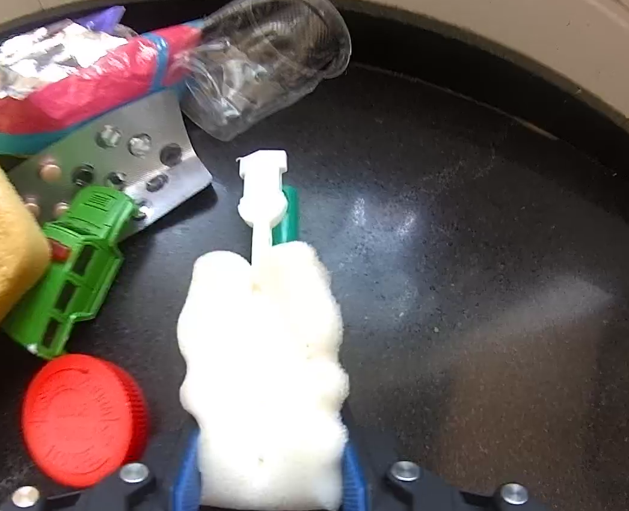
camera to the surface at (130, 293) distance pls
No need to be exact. The depth is 14 centimeters.
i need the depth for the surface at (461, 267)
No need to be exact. I'd estimate 16 centimeters.
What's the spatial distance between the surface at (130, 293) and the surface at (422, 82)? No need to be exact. 20 centimeters
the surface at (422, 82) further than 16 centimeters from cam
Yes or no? Yes
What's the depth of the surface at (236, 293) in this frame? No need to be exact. Estimated at 11 centimeters.
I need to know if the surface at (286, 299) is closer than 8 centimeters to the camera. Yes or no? No
